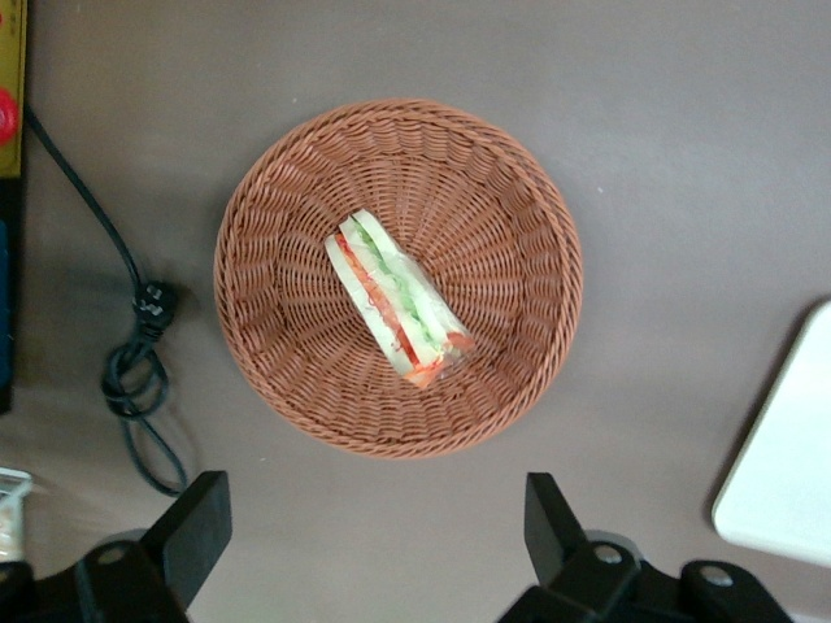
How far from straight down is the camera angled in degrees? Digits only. 15
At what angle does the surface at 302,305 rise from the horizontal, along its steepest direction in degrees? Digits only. 3
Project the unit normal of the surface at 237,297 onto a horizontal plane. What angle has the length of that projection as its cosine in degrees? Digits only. 26
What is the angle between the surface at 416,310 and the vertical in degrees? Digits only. 43
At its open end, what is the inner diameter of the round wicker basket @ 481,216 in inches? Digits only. 10.8
